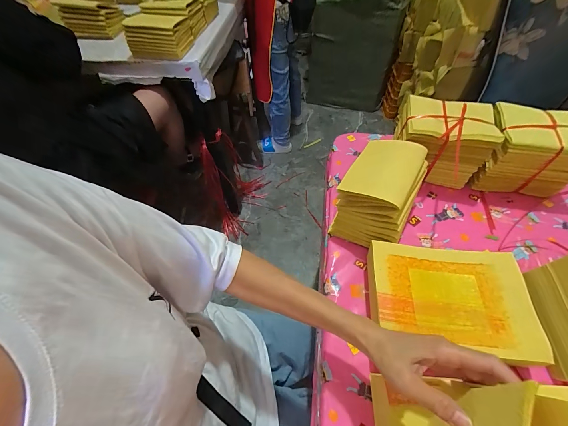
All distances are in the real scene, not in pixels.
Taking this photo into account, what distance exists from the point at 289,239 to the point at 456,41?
110.7cm

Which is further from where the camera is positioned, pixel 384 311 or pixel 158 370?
pixel 384 311

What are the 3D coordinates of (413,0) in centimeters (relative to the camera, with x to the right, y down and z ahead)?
(64.9, -106.3, 133.1)

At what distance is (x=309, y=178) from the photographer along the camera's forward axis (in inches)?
62.13

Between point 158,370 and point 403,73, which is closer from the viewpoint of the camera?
point 158,370

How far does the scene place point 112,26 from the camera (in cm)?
87.7

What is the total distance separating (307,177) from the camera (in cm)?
159.7

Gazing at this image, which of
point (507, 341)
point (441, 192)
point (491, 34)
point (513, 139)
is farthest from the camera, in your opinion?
point (491, 34)

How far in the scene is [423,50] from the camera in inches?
52.47

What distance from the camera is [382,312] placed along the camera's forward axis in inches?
15.06

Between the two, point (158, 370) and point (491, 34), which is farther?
point (491, 34)

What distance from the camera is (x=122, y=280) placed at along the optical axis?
0.786ft

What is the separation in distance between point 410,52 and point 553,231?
1.25 meters

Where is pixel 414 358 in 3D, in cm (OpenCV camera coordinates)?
(13.5, 15.1, 27.5)

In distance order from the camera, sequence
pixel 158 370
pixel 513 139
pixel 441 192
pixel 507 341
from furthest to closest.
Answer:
pixel 441 192
pixel 513 139
pixel 507 341
pixel 158 370

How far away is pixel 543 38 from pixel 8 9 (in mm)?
1485

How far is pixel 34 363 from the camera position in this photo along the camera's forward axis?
0.15 m

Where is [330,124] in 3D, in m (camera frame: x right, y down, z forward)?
(0.333, -0.634, 1.906)

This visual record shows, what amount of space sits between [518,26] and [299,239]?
113.4 centimetres

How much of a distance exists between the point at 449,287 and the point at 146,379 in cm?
42.1

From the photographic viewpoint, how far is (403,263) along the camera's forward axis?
43.2 cm

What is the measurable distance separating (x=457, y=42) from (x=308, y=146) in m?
0.87

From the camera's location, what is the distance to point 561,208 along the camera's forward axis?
0.55 meters
